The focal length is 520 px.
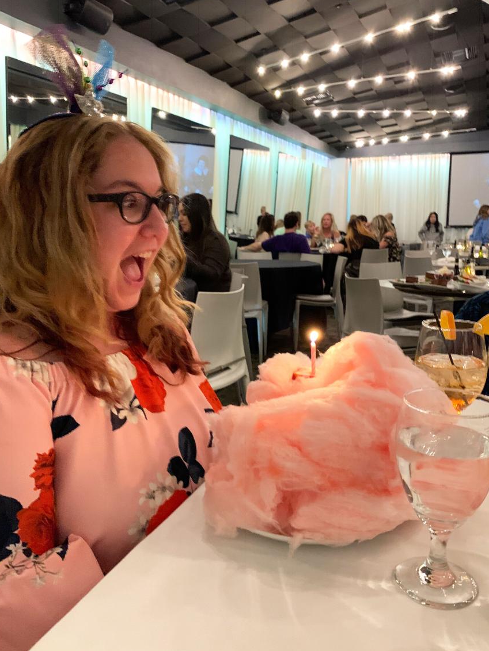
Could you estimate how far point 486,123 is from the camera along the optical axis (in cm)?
1314

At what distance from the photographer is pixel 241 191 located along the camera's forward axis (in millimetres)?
11033

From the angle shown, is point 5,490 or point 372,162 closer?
point 5,490

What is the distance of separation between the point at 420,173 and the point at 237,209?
23.6 ft

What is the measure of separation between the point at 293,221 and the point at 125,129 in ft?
23.5

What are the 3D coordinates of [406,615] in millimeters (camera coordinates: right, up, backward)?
(177, -317, -566)

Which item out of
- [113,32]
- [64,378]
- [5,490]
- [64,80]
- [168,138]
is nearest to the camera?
[5,490]

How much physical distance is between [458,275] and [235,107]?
21.6ft

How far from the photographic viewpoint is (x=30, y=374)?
2.85 ft

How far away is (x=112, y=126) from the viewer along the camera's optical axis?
1.08m

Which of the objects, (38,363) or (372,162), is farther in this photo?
(372,162)

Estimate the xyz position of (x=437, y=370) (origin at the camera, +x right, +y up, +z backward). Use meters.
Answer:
(0.40, -0.09, -1.09)

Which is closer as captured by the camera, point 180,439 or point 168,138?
point 180,439

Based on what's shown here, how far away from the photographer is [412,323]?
4.56 m

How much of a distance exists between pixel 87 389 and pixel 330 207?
53.1 ft

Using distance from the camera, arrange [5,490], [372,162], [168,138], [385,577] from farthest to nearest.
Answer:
[372,162] > [168,138] > [5,490] > [385,577]

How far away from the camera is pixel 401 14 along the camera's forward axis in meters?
6.83

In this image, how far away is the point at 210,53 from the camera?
25.1 feet

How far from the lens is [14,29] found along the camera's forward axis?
5457 millimetres

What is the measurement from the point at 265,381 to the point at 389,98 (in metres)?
11.1

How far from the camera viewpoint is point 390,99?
10.5m

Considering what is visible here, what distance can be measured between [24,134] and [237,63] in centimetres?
797

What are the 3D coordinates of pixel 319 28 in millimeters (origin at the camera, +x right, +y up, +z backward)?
(1019, 4017, -7044)
